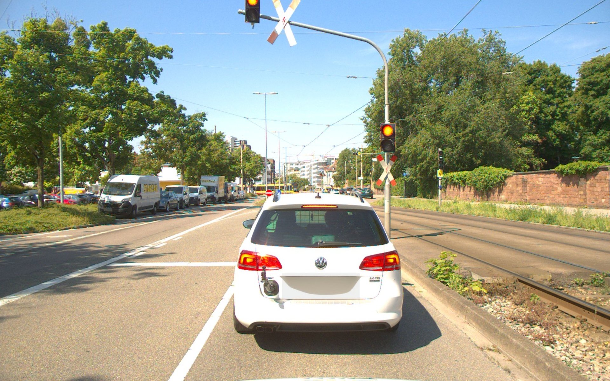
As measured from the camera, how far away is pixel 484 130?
162 ft

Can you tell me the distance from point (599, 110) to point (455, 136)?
128 feet

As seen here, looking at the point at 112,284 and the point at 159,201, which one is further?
the point at 159,201

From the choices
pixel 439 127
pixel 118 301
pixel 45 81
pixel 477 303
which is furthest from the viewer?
pixel 439 127

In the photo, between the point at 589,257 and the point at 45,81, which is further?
the point at 45,81

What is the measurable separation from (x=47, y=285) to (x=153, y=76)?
29.2 metres

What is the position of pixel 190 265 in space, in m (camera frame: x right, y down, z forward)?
(-2.35, 1.47, 10.07)

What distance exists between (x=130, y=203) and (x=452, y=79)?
1433 inches

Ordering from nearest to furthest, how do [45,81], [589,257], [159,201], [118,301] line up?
[118,301], [589,257], [45,81], [159,201]

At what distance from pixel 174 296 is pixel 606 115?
84402 millimetres

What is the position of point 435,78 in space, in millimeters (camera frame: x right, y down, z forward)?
(13257, -10976, 54169)

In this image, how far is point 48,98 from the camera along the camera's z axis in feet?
75.5

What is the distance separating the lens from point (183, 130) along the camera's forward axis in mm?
55885

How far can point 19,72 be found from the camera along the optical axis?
22.7 meters

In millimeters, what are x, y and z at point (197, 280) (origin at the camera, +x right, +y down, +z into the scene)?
(-1862, 1468, 8518)

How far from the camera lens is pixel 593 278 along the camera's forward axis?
8.08m

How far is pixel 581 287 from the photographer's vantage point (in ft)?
25.9

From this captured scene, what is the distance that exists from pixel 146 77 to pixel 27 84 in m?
13.4

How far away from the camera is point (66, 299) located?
23.2 feet

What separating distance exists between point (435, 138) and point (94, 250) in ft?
143

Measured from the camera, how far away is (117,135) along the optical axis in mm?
35295

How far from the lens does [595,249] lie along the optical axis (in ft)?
35.9
